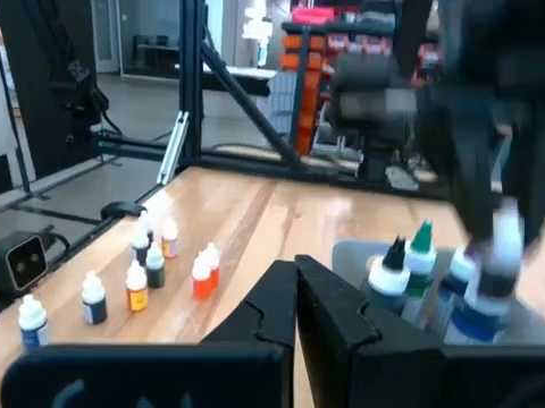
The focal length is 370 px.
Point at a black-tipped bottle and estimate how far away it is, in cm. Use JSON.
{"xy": [386, 282], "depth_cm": 26.6}
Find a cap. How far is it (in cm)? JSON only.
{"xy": [394, 258], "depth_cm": 26.4}
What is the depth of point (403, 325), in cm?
6.4
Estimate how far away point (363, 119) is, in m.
0.218
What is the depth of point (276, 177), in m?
0.709
